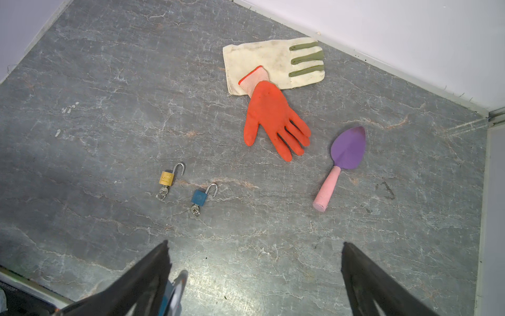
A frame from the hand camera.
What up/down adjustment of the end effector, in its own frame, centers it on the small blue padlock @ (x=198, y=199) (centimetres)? 15.1 cm down
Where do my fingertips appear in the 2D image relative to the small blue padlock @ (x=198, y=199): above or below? below
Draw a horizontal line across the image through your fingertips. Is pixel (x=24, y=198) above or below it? above
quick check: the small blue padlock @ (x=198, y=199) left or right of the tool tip left
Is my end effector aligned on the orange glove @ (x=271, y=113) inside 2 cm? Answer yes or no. no
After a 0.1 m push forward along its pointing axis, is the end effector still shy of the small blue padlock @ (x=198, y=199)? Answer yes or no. yes
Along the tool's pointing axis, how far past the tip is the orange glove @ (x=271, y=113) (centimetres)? 32.8 cm
